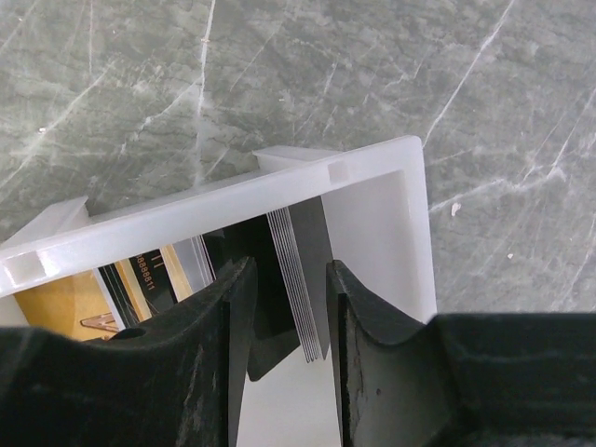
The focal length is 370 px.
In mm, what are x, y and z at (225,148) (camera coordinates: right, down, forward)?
(-39, -36, 180)

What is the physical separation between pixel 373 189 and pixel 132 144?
108mm

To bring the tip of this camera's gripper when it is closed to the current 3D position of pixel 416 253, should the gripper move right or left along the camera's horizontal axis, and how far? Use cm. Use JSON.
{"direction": "right", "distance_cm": 4.6}

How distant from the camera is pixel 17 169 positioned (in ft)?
0.484

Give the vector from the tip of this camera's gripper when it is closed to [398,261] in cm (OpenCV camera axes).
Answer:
(4.1, -0.1, -0.1)

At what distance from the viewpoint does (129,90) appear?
158mm

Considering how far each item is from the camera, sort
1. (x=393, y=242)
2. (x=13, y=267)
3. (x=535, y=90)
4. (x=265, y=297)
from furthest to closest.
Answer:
(x=535, y=90) > (x=265, y=297) > (x=393, y=242) > (x=13, y=267)

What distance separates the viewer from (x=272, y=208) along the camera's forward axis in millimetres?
113

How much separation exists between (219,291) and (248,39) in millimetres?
125

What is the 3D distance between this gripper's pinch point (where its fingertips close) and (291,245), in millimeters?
17

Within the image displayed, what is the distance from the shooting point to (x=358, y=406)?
3.04 inches

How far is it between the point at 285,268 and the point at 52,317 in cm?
10.2

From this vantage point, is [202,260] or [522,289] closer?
[202,260]

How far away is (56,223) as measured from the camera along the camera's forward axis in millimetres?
124

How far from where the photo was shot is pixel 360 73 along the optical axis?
0.656 feet

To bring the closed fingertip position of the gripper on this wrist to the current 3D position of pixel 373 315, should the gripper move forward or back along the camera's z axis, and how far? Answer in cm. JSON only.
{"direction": "back", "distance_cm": 6.4}

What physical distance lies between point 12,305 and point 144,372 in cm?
13.4

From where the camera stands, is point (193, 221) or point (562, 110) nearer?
point (193, 221)

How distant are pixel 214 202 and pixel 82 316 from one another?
10.1cm

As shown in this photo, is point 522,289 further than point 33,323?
Yes

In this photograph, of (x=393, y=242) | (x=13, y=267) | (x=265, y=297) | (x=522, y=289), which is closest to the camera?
(x=13, y=267)

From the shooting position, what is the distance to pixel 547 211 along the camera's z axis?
0.293 metres

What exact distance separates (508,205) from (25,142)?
295 millimetres

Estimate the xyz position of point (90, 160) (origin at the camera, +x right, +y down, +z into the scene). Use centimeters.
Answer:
(-9.3, -2.6, 15.7)

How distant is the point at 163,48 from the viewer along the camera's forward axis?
159 mm

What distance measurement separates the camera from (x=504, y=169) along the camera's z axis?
262mm

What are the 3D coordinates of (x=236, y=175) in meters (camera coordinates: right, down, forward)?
(-0.035, -0.023, 0.185)
